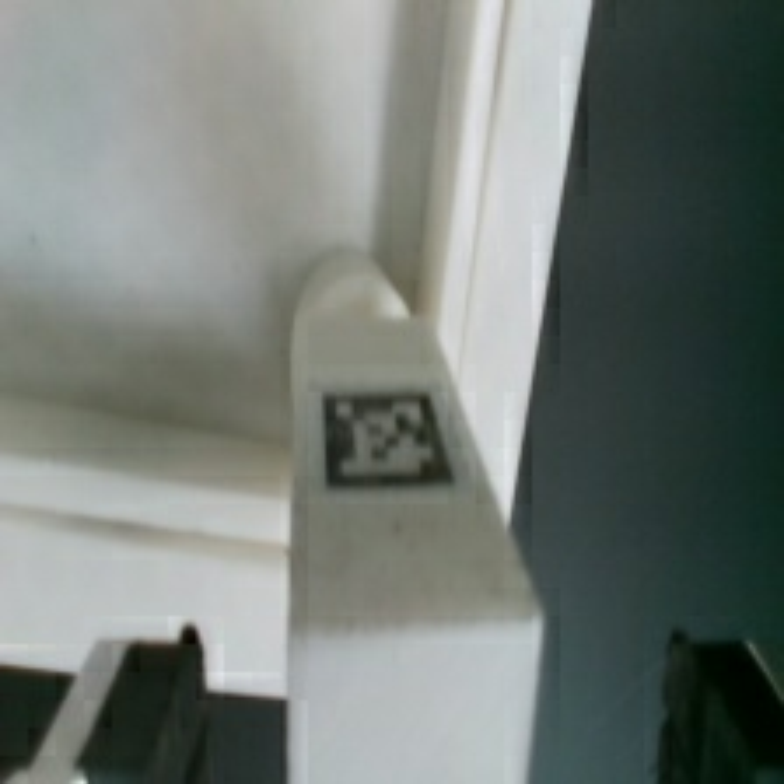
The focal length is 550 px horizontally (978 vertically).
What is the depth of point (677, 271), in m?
0.188
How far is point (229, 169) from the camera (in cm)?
14.8
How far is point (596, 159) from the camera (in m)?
0.175
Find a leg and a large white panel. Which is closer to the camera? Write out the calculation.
Leg: at (393, 526), depth ≈ 7.6 cm
Large white panel: at (176, 246), depth ≈ 14.8 cm
Comparison: 7.6 < 14.8
Closer to the camera: leg
